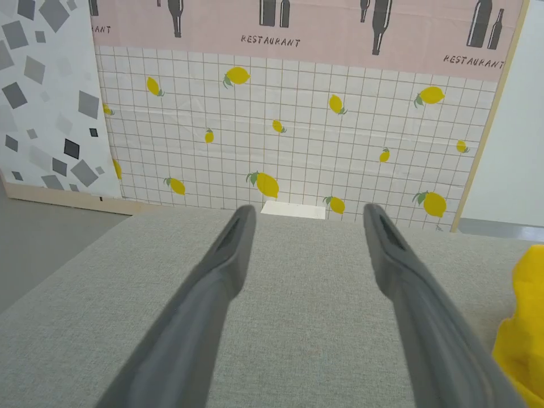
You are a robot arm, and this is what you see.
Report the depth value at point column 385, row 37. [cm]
73.3 centimetres
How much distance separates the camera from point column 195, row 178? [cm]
103.3 centimetres
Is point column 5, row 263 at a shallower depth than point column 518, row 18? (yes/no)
no
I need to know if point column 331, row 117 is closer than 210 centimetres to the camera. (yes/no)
yes
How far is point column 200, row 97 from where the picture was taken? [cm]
89.8 centimetres
